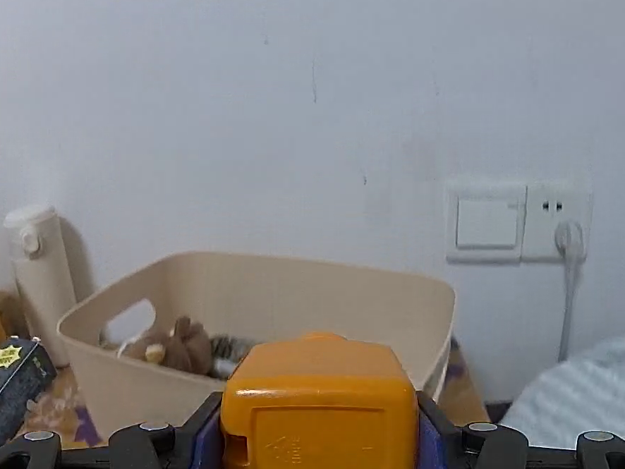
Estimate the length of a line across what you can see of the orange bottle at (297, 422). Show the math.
True span ~ 4.4 cm
Endpoints: (221, 422), (416, 422)
Span in pixels = 416 - 221 = 195 px
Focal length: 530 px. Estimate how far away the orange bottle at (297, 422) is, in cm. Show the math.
Depth = focal length * true span / span in pixels = 530 * 4.4 / 195 = 12.0 cm
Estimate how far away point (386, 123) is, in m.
0.511
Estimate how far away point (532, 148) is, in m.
0.516
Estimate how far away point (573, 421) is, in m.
0.416
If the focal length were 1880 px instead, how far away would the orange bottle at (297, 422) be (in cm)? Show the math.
Depth = focal length * true span / span in pixels = 1880 * 4.4 / 195 = 42.4 cm
